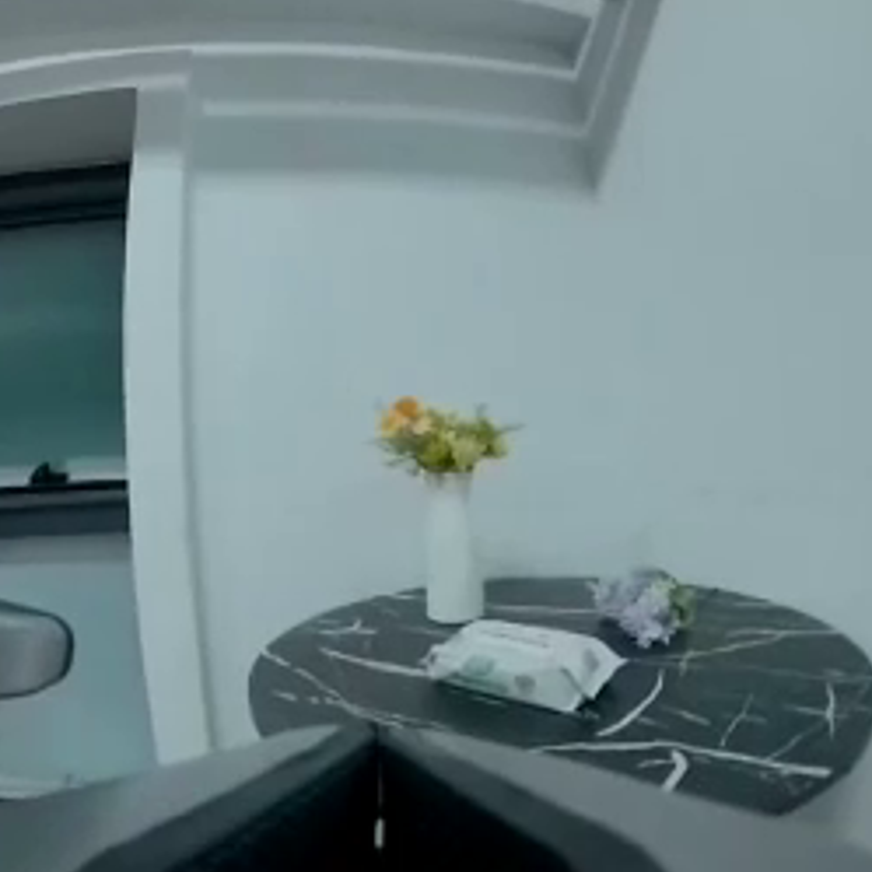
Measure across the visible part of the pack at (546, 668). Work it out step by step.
Real size ≈ 19.5 cm
Opposite edges: (435, 646), (610, 681)
Apparent size = √((610 - 435)² + (681 - 646)²) = 178 px
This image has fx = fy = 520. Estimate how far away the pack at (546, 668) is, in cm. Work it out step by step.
Depth = focal length · real size / apparent size = 520 · 19.5 / 178 = 57.0 cm
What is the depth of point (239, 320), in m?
1.010
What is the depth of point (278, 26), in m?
1.010
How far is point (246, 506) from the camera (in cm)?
101.6
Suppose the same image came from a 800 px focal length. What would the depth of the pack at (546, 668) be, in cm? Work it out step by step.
Depth = focal length · real size / apparent size = 800 · 19.5 / 178 = 87.6 cm
